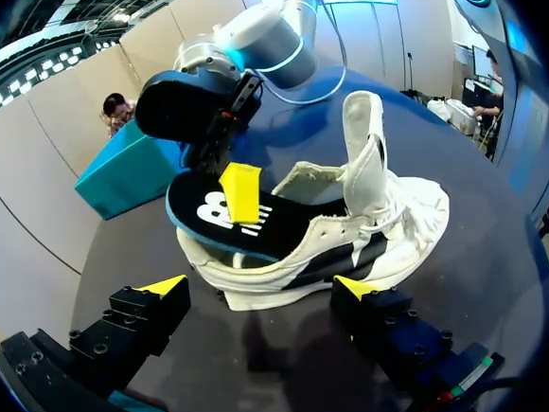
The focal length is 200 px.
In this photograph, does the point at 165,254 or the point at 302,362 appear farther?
the point at 165,254

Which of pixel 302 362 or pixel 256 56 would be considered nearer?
pixel 302 362

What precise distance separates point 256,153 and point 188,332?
0.34 metres

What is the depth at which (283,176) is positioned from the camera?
331 millimetres

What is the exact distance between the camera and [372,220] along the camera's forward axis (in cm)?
13.7

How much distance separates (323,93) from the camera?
544 millimetres

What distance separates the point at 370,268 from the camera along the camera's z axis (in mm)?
158

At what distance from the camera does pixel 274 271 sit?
0.14 metres

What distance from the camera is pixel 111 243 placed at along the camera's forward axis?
341mm

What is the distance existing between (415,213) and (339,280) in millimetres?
102

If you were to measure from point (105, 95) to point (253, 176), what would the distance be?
2682 millimetres

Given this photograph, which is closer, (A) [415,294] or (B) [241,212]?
(B) [241,212]

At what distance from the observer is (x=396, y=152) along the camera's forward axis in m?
0.30

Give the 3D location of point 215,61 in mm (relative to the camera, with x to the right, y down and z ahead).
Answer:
(-70, -180, 193)

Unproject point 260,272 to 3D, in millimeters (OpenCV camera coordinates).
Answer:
(-10, 49, 142)

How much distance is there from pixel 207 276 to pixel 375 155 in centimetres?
15.1

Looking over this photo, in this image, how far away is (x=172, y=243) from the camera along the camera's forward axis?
296 millimetres

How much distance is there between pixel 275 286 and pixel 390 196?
0.12 meters

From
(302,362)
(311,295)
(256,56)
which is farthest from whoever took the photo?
(256,56)

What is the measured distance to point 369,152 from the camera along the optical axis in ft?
0.29

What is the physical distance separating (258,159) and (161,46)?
2489mm

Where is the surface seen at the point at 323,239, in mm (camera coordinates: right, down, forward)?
(33, 22, 130)

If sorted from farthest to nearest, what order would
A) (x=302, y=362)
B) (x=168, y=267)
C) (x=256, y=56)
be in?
(x=168, y=267), (x=256, y=56), (x=302, y=362)
